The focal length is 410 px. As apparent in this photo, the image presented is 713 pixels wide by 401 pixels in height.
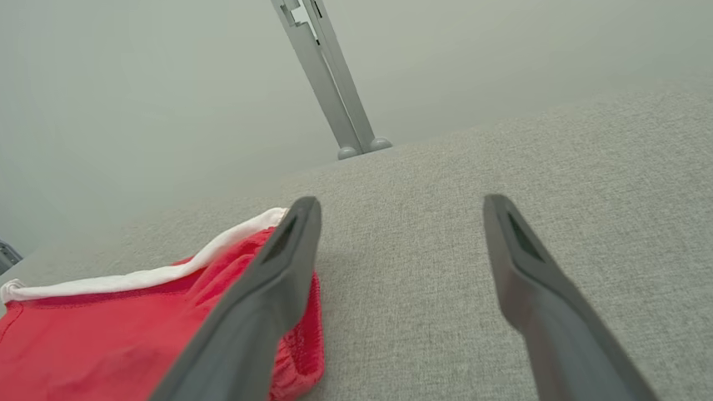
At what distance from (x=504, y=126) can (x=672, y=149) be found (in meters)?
0.145

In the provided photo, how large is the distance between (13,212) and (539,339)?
1.296 m

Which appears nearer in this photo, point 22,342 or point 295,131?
point 22,342

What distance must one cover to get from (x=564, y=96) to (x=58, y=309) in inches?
26.89

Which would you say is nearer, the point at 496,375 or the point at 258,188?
the point at 496,375

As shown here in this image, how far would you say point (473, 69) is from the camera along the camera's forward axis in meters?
0.629

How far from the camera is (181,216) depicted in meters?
0.468

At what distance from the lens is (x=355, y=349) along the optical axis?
230 millimetres

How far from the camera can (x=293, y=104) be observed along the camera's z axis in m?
0.737

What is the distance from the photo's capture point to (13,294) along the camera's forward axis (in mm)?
372

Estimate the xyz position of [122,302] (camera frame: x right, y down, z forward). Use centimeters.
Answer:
(-17.6, 7.7, 32.9)

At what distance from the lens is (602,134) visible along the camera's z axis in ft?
0.985

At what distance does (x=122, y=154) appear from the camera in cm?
87.4

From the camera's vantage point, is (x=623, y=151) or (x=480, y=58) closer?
(x=623, y=151)

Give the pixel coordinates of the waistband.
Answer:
(296, 344)

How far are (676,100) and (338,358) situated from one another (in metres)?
0.324

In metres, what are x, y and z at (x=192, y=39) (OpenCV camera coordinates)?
(-0.273, -0.271, 0.697)

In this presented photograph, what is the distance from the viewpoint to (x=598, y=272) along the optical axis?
207 millimetres
